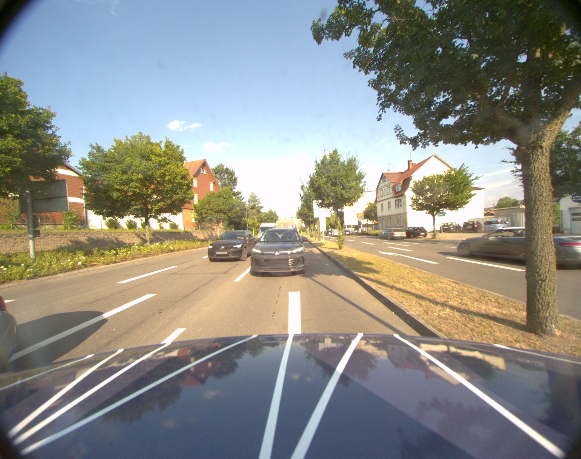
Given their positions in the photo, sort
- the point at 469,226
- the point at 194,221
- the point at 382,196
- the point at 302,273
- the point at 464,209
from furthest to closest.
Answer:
the point at 464,209, the point at 382,196, the point at 194,221, the point at 469,226, the point at 302,273

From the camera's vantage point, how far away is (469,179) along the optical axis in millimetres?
19560

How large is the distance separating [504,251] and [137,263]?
1718cm

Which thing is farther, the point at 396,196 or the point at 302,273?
the point at 396,196

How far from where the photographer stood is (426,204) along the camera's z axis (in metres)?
22.9

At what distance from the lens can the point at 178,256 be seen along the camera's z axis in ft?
48.2

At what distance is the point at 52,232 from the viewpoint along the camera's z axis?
16883 mm

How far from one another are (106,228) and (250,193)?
32.9m

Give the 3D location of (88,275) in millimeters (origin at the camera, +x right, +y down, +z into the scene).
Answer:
(-8590, 1843, 8623)

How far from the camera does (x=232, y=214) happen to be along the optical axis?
25711 millimetres

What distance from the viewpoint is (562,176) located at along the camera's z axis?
11343mm

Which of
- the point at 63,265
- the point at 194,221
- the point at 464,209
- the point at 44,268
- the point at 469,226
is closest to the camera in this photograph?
the point at 44,268

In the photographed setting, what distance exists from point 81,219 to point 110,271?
17.0 metres

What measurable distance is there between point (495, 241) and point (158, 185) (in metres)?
20.0

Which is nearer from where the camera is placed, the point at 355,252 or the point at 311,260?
the point at 311,260

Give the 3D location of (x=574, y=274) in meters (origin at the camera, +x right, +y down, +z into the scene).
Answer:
(8.24, 1.23, 5.94)

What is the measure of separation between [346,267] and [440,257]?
6.17 m

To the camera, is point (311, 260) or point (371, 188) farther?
point (371, 188)

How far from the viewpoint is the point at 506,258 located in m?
7.82

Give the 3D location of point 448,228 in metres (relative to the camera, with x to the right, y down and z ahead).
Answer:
(21.76, -0.52, 28.37)

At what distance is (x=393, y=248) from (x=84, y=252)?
63.9 feet

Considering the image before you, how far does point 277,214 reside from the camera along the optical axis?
50107 millimetres

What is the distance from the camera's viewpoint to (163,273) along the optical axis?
8.50 m
